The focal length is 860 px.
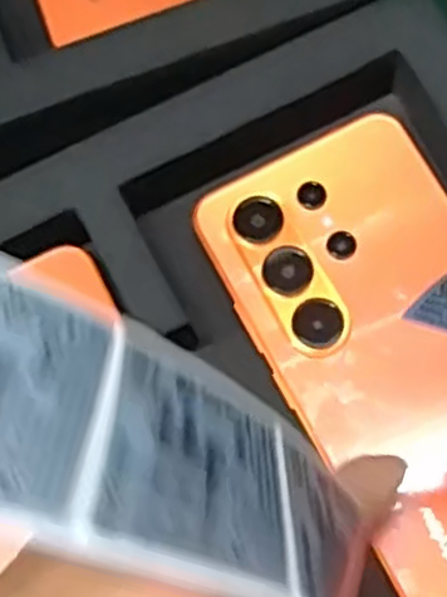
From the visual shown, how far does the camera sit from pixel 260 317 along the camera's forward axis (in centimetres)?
27.4

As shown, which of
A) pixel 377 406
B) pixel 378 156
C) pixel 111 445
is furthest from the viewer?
pixel 378 156

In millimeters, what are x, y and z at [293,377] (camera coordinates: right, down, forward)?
(22, 25, 266)

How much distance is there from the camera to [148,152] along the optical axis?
0.282 m

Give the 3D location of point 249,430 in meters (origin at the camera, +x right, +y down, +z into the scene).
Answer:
(0.005, 0.024, 0.156)

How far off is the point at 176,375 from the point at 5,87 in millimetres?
173

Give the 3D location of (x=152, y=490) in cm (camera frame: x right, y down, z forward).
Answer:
(-1.1, 3.0, 13.3)

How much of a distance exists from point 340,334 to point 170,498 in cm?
14.4

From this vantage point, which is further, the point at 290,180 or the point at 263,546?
the point at 290,180

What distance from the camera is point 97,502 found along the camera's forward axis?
0.128 m

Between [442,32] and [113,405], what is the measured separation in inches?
7.94

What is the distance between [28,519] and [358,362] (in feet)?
0.524

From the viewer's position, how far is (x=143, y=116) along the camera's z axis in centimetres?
28.6

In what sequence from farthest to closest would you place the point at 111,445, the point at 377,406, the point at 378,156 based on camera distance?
the point at 378,156, the point at 377,406, the point at 111,445

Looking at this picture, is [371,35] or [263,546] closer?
[263,546]

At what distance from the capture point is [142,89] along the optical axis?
0.947ft

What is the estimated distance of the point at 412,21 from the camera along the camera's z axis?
0.942 feet

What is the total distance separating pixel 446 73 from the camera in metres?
0.284

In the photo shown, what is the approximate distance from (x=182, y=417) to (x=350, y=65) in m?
0.177

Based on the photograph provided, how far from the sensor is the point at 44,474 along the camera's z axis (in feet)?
0.418

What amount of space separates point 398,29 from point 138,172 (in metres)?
0.096

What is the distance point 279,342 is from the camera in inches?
10.62

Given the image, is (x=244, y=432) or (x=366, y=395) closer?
(x=244, y=432)
